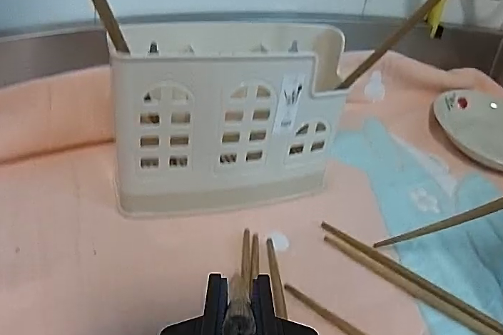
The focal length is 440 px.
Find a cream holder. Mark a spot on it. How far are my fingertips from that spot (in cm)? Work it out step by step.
Where the fingertips would meet: at (239, 291), depth ~ 13.1 cm
Cream holder: at (229, 137), depth ~ 33.3 cm
Forward = object depth - fingertip depth = 33.3 - 13.1 = 20.2 cm
Right of the fingertips ~ -0.8 cm
Down from the fingertips ~ -6.4 cm
Distance = sqrt(forward**2 + right**2 + down**2) = sqrt(20.2**2 + (-0.8)**2 + (-6.4)**2) = 21.2 cm
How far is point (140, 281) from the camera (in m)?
0.305
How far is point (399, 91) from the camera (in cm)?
56.8
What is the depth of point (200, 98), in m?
0.303
